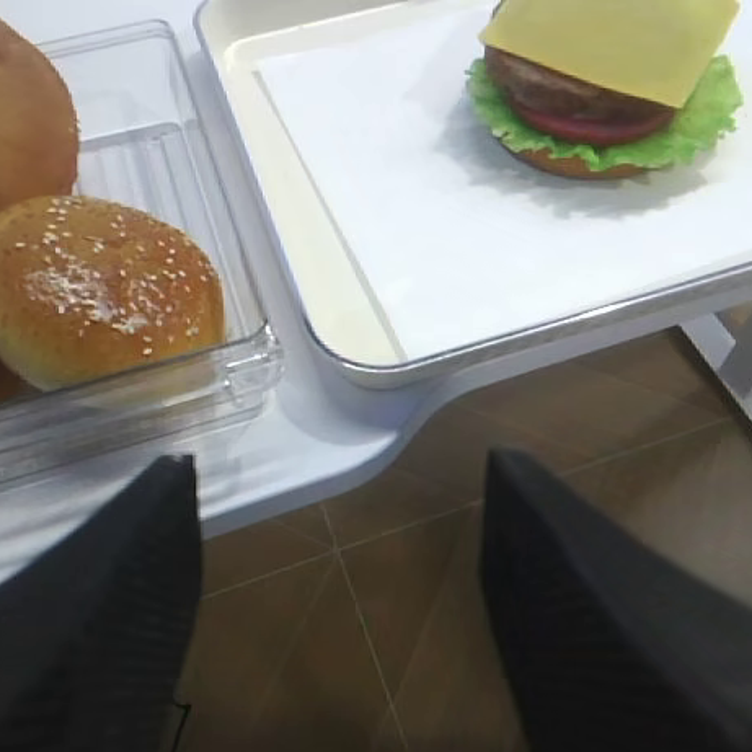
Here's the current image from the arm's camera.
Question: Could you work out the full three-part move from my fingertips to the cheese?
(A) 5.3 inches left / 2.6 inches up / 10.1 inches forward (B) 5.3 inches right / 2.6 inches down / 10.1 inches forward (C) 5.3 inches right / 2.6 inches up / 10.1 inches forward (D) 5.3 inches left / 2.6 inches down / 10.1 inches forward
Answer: C

